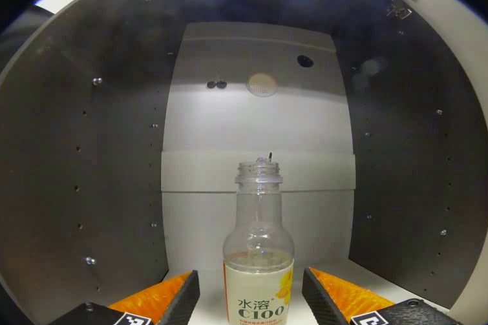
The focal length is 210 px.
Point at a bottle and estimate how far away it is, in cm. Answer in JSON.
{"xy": [258, 247], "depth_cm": 14.9}
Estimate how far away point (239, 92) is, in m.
0.333
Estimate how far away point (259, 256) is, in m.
0.147
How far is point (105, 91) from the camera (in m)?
0.128
